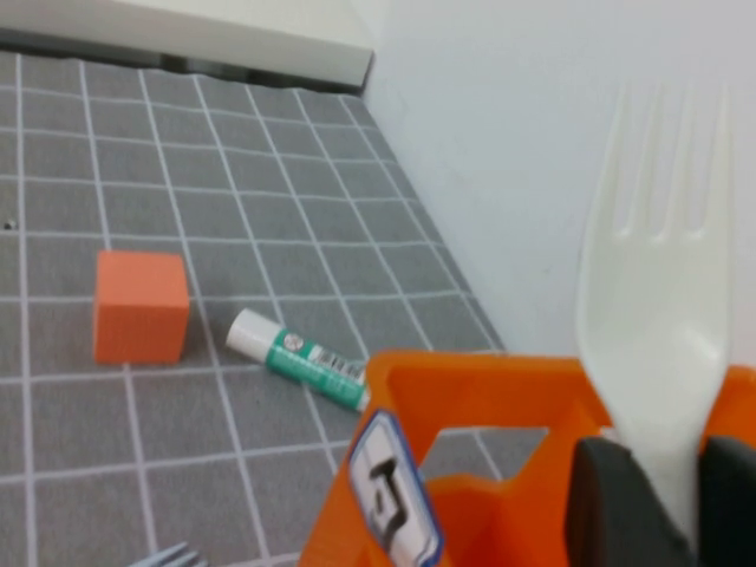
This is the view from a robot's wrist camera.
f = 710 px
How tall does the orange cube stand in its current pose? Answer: around 3.8 centimeters
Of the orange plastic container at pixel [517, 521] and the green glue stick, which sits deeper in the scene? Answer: the green glue stick
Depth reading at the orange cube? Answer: around 31.2 centimeters
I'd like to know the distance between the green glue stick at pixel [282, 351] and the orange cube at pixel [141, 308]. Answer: around 7.1 centimeters
